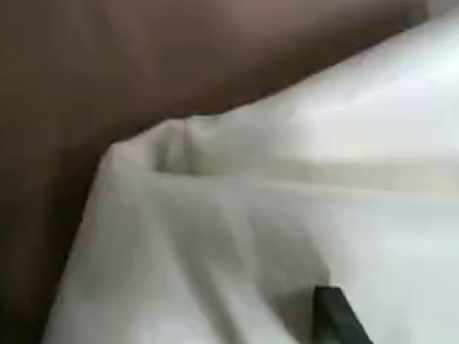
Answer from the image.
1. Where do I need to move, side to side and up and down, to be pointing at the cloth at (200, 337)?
Right: 1.2 centimetres / down: 0.5 centimetres.
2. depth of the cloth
14.1 centimetres.
